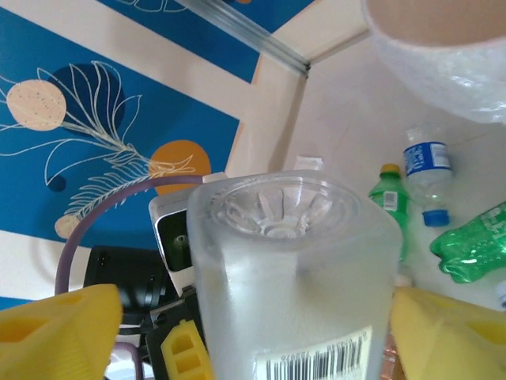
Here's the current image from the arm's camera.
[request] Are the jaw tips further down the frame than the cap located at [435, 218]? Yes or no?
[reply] yes
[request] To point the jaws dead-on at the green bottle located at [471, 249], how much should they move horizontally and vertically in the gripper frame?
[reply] 24.2 cm right, 14.1 cm down
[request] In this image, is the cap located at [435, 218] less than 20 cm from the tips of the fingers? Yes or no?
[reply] no
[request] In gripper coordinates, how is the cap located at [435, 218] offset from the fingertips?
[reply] 24.1 cm right, 14.6 cm down, 28.5 cm forward
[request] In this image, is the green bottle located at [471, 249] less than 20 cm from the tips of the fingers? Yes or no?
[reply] no
